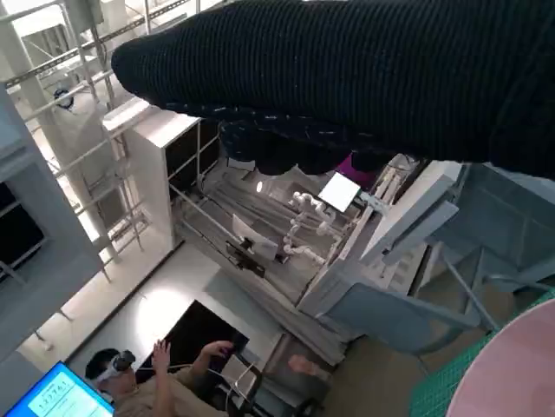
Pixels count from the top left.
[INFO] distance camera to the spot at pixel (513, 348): 30.0 cm
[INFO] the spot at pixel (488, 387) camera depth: 30.7 cm
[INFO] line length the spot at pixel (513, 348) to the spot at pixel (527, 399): 4.7 cm
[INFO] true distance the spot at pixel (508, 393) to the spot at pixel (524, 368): 2.7 cm
